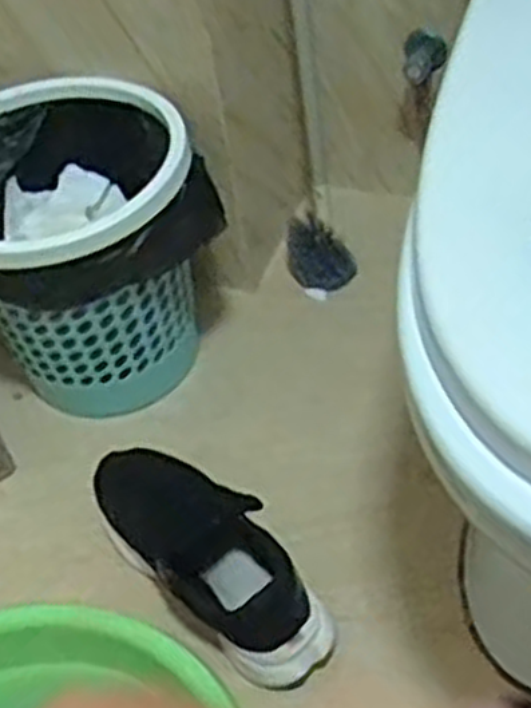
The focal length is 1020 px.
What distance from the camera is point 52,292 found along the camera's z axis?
3.188 feet

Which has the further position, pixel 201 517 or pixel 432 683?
pixel 201 517

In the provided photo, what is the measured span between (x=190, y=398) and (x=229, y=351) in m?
0.07

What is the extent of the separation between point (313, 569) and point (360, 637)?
0.277 feet

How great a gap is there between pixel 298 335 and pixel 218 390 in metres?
0.11

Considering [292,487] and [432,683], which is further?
[292,487]

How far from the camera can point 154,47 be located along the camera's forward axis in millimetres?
1009

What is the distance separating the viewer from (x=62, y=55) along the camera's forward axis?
41.07 inches

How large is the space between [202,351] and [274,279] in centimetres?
12.6

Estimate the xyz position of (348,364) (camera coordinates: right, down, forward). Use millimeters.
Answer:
(91, 12, 1106)

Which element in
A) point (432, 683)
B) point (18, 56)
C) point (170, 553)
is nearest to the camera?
point (432, 683)

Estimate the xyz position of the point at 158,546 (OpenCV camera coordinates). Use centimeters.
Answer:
(-10.0, 18.1, 95.9)

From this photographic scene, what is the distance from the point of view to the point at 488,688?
84.4cm

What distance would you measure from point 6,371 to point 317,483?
0.40m

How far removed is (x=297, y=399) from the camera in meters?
1.09

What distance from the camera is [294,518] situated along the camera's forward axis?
38.96 inches

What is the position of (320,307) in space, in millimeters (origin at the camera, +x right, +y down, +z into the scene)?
(64, -54, 1183)

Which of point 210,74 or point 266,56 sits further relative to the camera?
point 266,56

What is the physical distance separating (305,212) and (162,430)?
301 mm

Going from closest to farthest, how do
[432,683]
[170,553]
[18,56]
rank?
[432,683] → [170,553] → [18,56]

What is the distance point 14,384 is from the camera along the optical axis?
1.15m

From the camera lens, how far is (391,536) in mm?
967

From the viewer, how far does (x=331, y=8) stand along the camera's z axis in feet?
3.70
